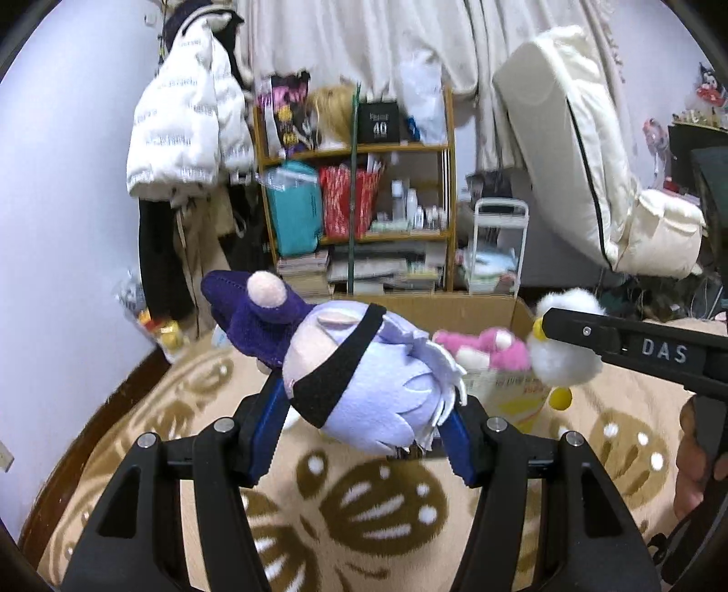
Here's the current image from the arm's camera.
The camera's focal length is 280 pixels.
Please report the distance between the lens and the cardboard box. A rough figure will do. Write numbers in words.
Twenty-two centimetres
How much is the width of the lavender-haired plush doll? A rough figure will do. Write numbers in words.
Four centimetres
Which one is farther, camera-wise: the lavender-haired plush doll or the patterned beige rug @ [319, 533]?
The patterned beige rug
